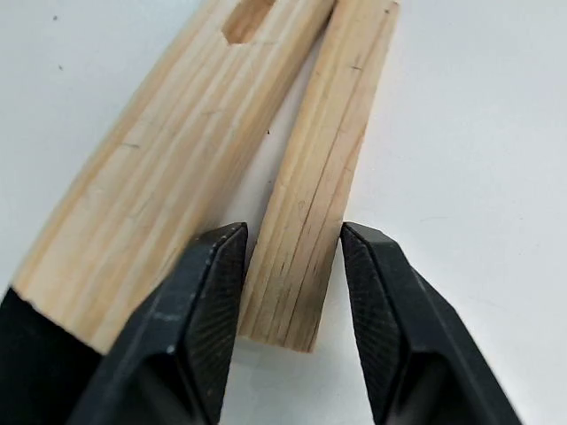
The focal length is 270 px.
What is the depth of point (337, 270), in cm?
10.5
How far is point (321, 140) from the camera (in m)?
0.102
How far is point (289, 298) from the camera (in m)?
0.090
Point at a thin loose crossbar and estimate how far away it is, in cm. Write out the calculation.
Location: (319, 150)
Edge pixels: (282, 159), (353, 177)
Span in the image = √((353 − 282)² + (177 − 159)²) = 73 px
Actual span ≈ 2.7 cm
Distance from the camera = focal length × actual span / span in the image = 270 × 2.7 / 73 = 10.0 cm
